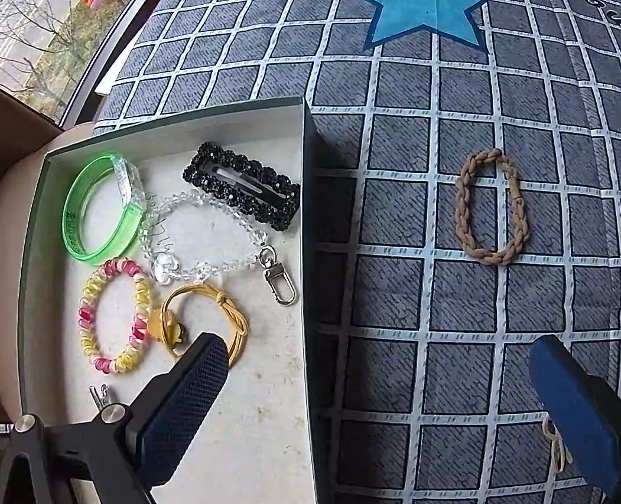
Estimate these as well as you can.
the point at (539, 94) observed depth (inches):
7.3
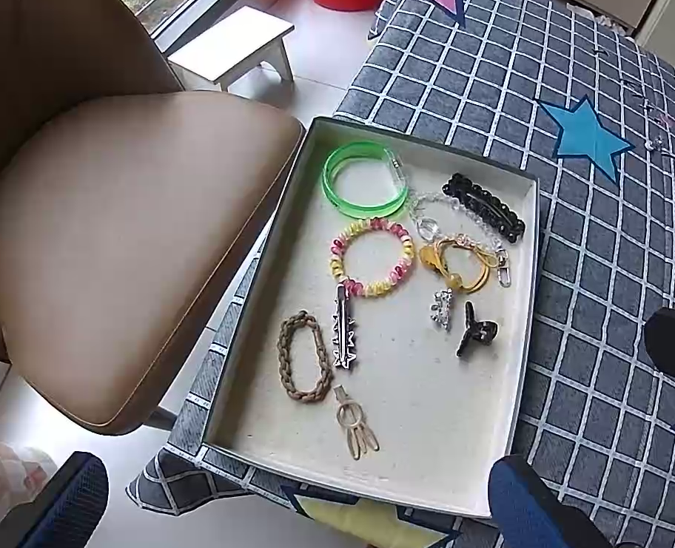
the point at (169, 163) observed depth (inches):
22.2
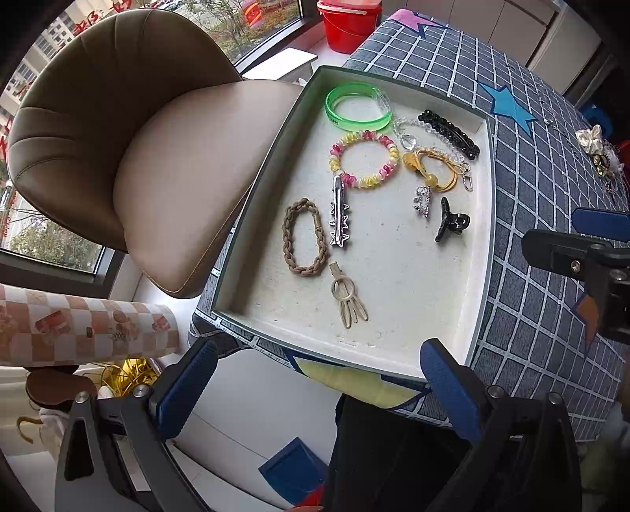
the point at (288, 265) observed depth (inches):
8.2
